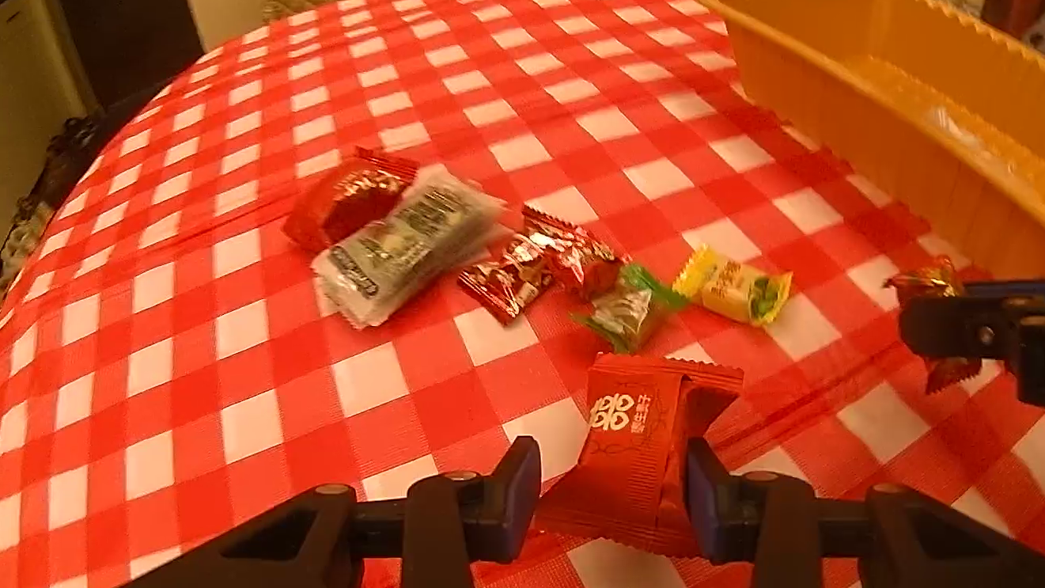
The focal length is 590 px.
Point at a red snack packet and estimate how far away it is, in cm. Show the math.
Pixel: (648, 407)
Endpoints: (615, 539), (663, 358)
Size in the image = √((663 - 615)² + (539 - 358)²) = 187 px
Real size ≈ 4.9 cm
Distance = focal length · real size / size in the image = 590 · 4.9 / 187 = 15.5 cm
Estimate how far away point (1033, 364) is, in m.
0.10
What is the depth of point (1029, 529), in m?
0.17
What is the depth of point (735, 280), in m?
0.23
